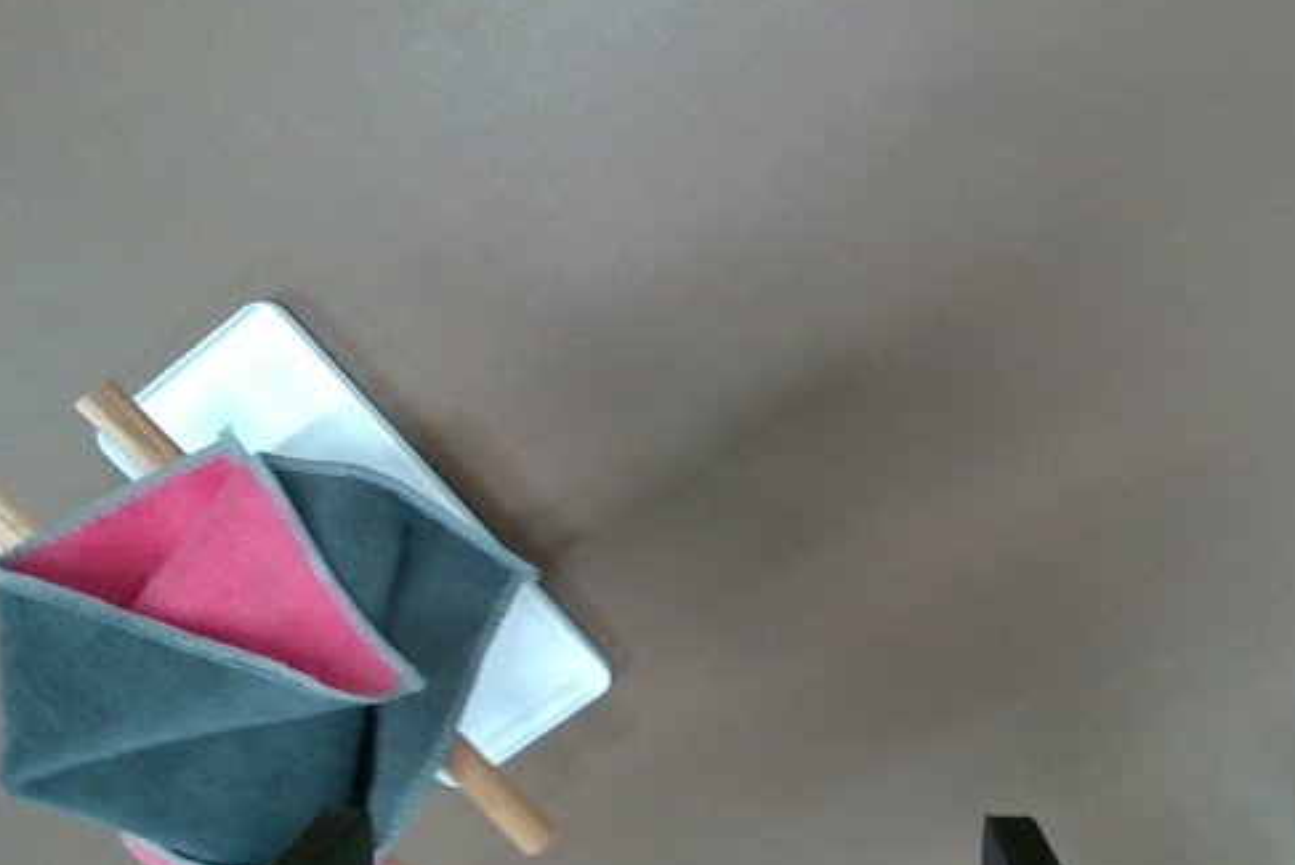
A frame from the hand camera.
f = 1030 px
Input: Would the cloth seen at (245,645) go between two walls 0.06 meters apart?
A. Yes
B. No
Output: B.
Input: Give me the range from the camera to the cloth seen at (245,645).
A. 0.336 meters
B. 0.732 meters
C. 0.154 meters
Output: A.
